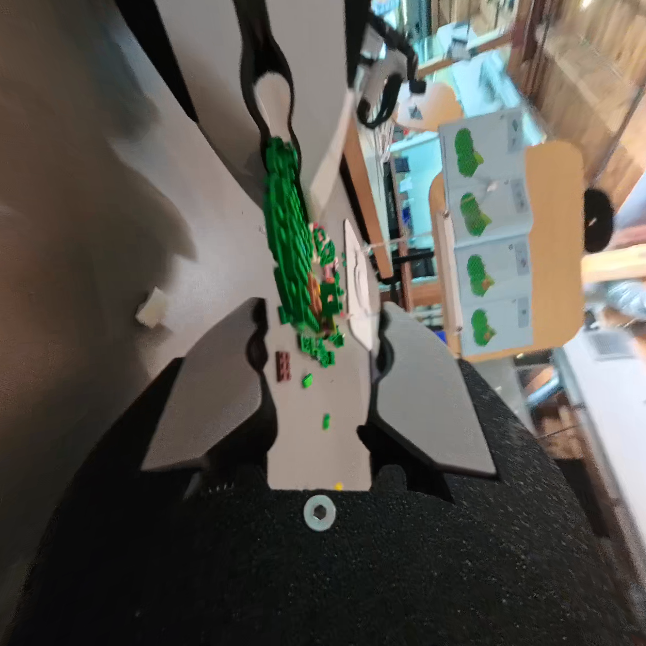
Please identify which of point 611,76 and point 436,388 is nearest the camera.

point 436,388

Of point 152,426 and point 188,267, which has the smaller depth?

point 152,426

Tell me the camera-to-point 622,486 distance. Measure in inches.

106in

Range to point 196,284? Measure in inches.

6in

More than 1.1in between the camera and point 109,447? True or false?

true

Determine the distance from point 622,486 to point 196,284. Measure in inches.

168in

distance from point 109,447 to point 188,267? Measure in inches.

4in

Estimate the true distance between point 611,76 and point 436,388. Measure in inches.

224in

